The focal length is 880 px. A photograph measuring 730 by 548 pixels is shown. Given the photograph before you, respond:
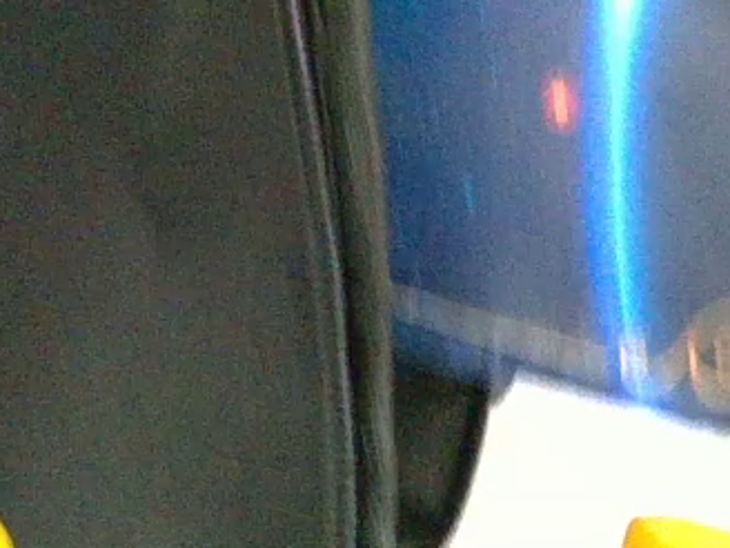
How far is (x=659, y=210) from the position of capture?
4.72 inches

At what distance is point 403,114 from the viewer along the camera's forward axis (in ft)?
0.43

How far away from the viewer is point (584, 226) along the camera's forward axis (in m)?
0.12

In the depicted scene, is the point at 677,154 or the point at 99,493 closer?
the point at 677,154

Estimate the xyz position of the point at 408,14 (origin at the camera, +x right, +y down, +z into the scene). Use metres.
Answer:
(0.006, -0.039, 0.129)

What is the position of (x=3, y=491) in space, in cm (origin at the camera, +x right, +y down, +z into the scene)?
(-7.8, 4.7, 18.4)

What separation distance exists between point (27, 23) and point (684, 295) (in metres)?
0.15

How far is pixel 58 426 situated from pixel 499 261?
0.10 meters

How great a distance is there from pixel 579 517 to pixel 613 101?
0.20m

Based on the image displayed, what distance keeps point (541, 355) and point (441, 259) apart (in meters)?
0.02

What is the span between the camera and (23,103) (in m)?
0.19

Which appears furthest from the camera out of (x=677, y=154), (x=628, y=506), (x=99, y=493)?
(x=628, y=506)

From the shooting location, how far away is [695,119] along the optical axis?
0.12m

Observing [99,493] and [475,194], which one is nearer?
[475,194]

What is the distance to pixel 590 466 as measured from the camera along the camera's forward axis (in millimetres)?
289

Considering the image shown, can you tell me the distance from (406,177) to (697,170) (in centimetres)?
4.1

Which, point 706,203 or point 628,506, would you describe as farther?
point 628,506

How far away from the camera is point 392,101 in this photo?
0.437 feet

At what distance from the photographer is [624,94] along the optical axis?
118mm

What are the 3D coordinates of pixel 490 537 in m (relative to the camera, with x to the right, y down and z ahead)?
(0.039, 0.083, 0.282)

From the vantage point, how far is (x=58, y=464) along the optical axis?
179mm

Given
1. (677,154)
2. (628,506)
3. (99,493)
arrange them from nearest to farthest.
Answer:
(677,154) → (99,493) → (628,506)

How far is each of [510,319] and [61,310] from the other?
0.10 m
